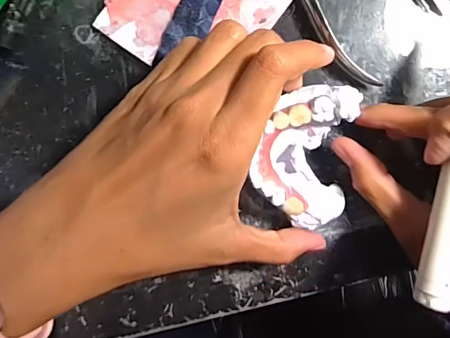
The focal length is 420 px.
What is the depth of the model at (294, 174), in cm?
21.1
